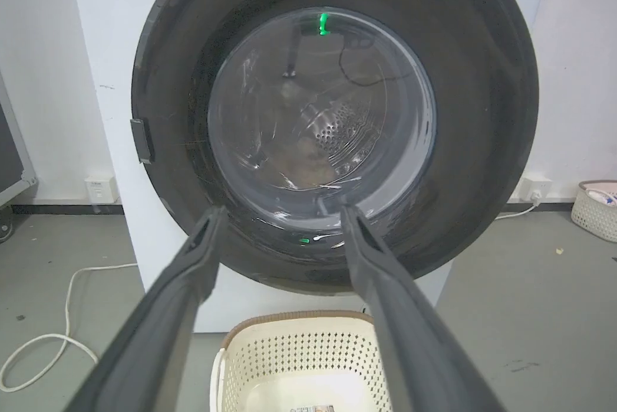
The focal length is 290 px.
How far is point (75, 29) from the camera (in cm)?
83.2
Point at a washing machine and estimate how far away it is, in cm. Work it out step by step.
Pixel: (297, 101)
Edge pixels: (112, 161), (525, 161)
Size in pixels = 525 - 112 = 413 px
Real size ~ 57.2 cm
Distance = focal length * real size / size in pixels = 290 * 57.2 / 413 = 40.2 cm
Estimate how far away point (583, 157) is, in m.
1.087
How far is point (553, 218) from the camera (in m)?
1.142
